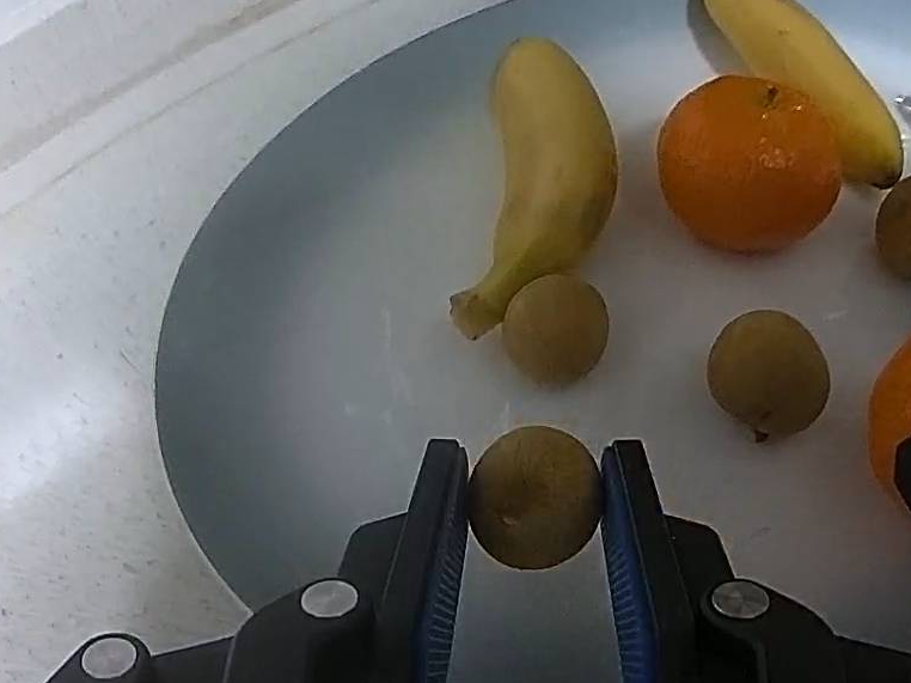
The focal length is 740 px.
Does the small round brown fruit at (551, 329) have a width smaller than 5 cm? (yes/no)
Yes.
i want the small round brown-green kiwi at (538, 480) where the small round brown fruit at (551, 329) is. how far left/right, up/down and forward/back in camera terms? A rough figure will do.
Right: 0 cm, then up: 2 cm, then forward: 4 cm.
